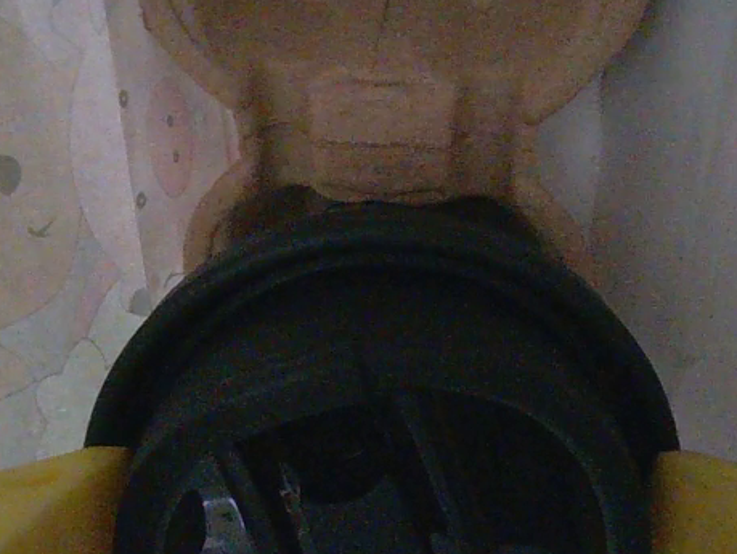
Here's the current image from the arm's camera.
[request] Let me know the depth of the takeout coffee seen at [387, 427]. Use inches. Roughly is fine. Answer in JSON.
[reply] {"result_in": 3}
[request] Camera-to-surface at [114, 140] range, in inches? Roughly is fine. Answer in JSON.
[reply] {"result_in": 5}
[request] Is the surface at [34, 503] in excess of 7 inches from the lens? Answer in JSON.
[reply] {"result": false}
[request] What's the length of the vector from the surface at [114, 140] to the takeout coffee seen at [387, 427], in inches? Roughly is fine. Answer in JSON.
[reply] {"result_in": 4}
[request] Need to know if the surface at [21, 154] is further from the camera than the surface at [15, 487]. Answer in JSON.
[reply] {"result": true}
